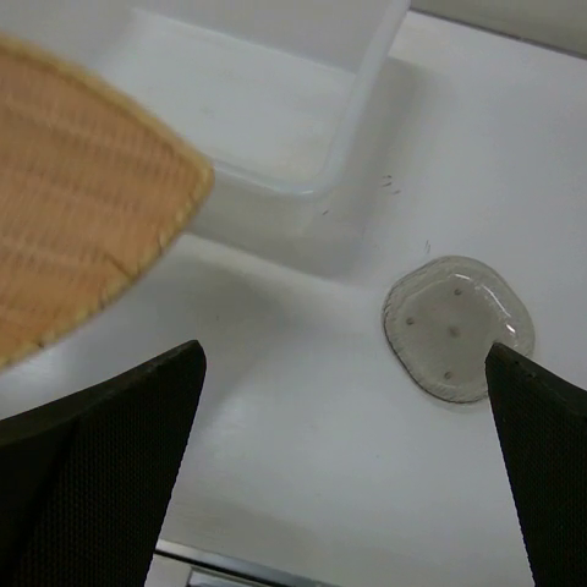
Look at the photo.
**Question:** How far ahead, along the approach direction, is the orange woven tray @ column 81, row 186 from the gripper fingers?
A. 0.724 metres B. 0.154 metres C. 0.334 metres
**Answer:** B. 0.154 metres

**Question:** The orange woven tray sideways from the fingers: how far?
A. 0.168 metres left B. 0.168 metres right
**Answer:** A. 0.168 metres left

